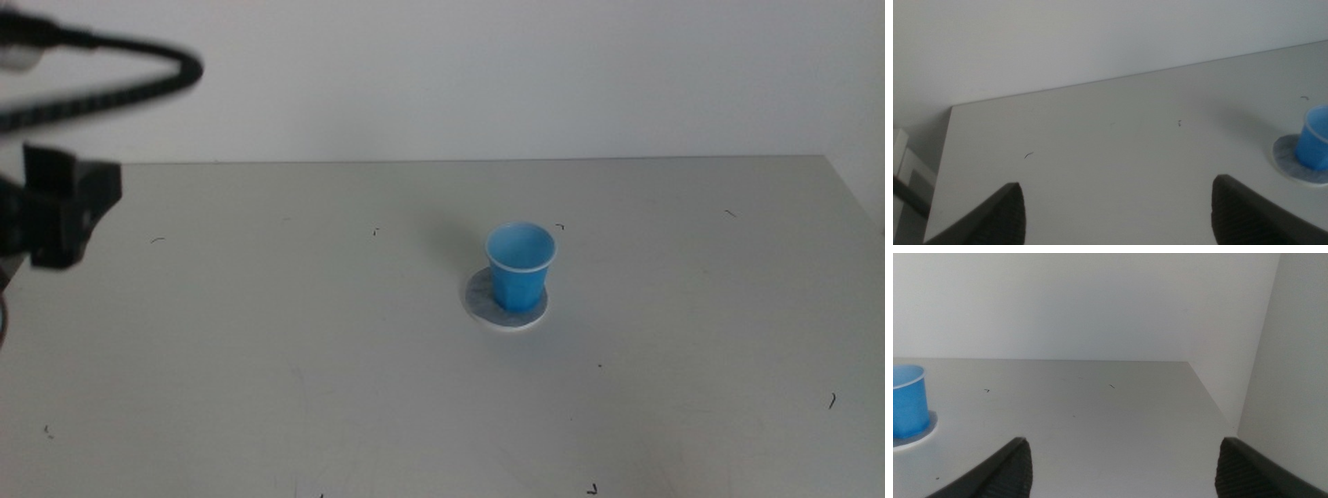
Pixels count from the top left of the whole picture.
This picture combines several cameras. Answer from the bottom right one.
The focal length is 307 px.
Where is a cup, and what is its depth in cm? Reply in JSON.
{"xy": [907, 400], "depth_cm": 38.1}
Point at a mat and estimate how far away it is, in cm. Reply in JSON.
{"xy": [924, 433], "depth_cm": 40.6}
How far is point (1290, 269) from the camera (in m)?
0.562
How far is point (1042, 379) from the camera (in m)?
0.562
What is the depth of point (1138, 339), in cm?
65.2
